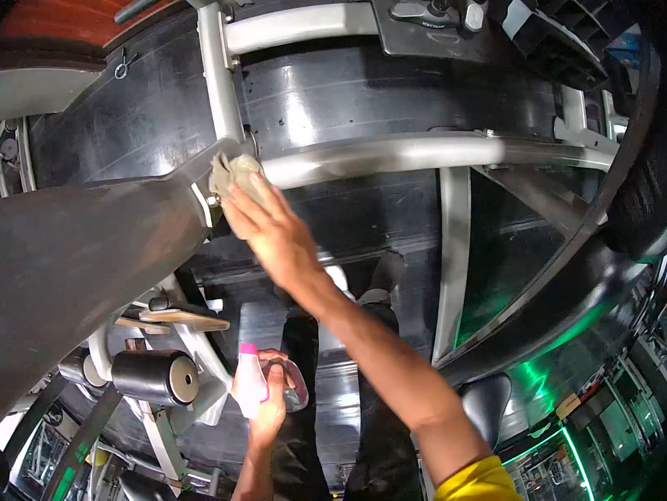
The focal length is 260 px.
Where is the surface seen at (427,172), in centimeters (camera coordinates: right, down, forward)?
(28.6, -23.4, 71.1)

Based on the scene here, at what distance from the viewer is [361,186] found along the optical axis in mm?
722

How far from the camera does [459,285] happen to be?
795mm

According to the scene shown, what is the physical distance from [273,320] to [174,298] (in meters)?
0.397

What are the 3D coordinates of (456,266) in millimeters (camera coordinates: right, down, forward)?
(405, 51, 769)

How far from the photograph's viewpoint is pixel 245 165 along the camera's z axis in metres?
0.314

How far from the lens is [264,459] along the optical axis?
0.257 meters

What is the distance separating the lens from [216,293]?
85.2 cm

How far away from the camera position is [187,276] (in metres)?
0.797

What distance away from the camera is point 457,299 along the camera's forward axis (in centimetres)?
81.6

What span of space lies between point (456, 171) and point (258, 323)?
88.4 centimetres

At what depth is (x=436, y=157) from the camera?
0.346 metres

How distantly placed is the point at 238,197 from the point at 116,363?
507 millimetres

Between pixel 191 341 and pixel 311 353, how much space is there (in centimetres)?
53.2

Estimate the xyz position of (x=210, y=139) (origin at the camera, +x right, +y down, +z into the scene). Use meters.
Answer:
(-0.358, -0.332, 0.640)

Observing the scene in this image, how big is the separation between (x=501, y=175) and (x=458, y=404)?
1.295 feet

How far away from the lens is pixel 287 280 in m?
0.314
